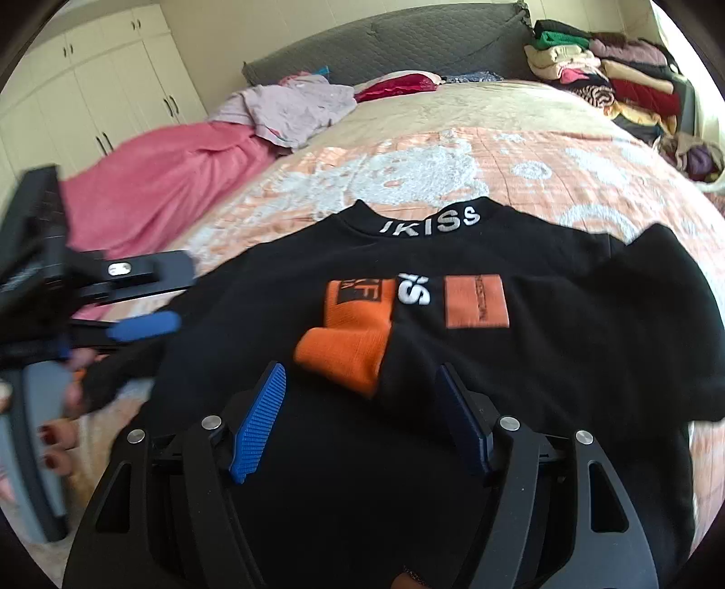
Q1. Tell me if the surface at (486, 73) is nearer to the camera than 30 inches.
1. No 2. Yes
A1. 1

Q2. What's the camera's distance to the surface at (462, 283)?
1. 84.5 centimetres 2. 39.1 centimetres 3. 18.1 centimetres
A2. 3

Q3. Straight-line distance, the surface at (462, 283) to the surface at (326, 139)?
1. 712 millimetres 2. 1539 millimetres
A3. 1

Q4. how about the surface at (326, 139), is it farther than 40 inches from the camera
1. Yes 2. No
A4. 2

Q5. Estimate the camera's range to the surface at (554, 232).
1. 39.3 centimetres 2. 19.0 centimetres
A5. 2

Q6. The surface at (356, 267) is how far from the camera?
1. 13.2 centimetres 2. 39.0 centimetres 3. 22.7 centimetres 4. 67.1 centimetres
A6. 3

